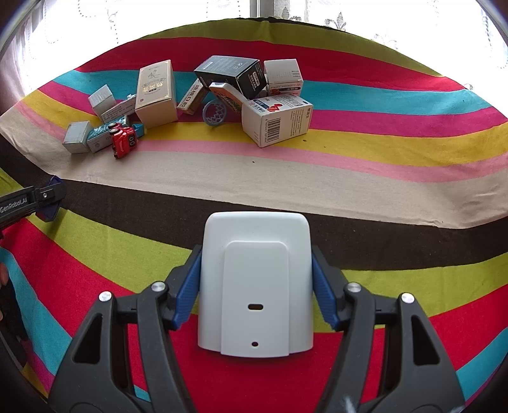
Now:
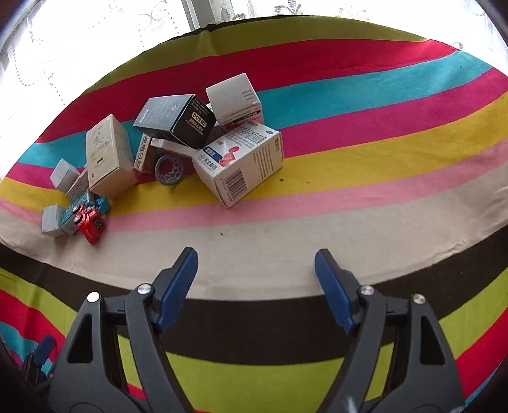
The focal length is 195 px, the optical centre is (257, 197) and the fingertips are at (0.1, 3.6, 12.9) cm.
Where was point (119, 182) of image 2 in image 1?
[162, 114]
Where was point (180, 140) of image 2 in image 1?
[239, 87]
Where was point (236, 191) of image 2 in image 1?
[271, 135]
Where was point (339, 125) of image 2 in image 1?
[354, 117]
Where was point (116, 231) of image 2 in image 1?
[148, 150]
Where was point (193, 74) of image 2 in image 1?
[248, 51]
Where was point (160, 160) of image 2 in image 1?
[209, 104]
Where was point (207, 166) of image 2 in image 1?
[256, 109]
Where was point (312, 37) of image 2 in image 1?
[349, 51]
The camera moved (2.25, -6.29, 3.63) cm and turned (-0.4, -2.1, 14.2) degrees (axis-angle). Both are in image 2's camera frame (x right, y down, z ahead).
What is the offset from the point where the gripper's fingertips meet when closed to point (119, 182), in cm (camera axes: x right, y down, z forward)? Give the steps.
Same point in image 1: (162, 114)
Lens distortion: too large to triangulate
Estimated depth ≈ 19.1 cm
Right of the camera ≈ -16.4 cm
Down from the camera ≈ -1.8 cm
Offset = (right, down, depth) − fingertips = (-16.4, -1.8, 19.1) − (0.1, 3.6, 12.9) = (-16.5, -5.4, 6.2) cm
Between the fingers? no
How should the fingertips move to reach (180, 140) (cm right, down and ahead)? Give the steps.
Same point in image 1: (239, 87)
Lens distortion: too large to triangulate
Estimated depth ≈ 14.5 cm
Right of the camera ≈ -6.2 cm
Down from the camera ≈ -4.6 cm
Offset = (right, down, depth) − fingertips = (-6.2, -4.6, 14.5) − (0.1, 3.6, 12.9) = (-6.3, -8.2, 1.6) cm
Between the fingers? no
